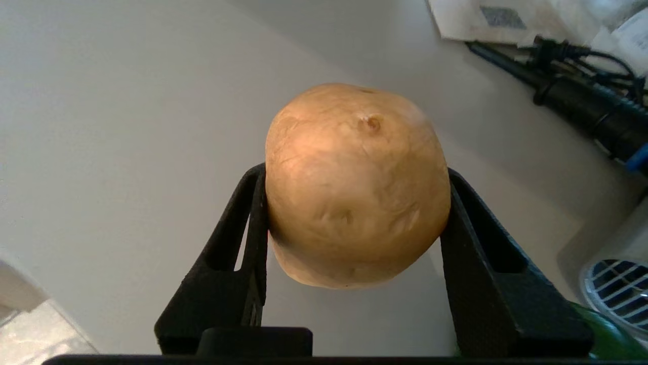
is the point at column 530, row 241 behind the point at column 84, row 224 depth-wise
Answer: Yes
Judging from the image, how far is the point at column 628, row 17 from the point at column 547, row 268?
Answer: Approximately 0.276 m.
Which sits further from the lens, the point at column 274, row 99 or the point at column 628, row 17?
Answer: the point at column 628, row 17
Looking at this photo, is the point at column 547, row 268 or the point at column 621, row 123 farther from where the picture was taken?
Answer: The point at column 621, row 123 is the farther one.
what is distance of the point at column 625, row 201 to the camera
Answer: The camera is 0.245 m from the point at column 625, row 201.
